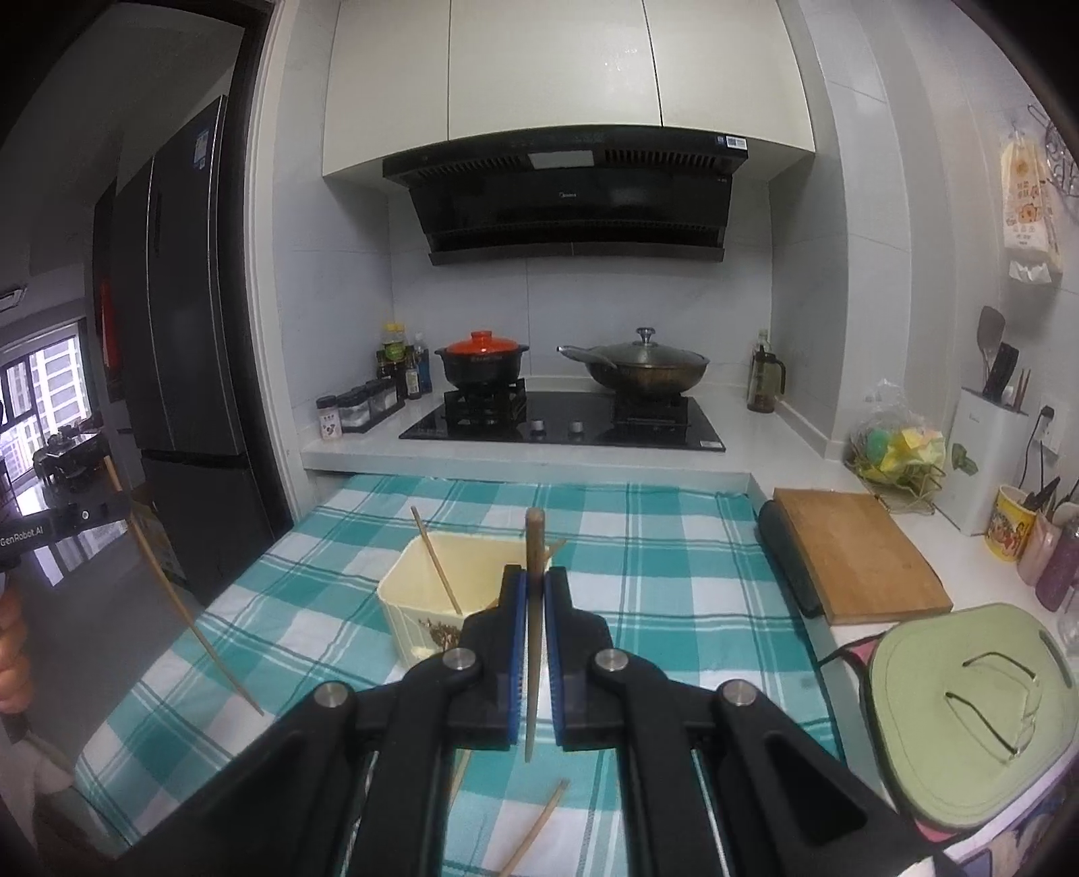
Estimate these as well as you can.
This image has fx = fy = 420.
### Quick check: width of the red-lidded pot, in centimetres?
20.8

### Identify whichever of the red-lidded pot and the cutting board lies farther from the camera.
red-lidded pot

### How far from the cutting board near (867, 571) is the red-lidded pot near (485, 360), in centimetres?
91.5

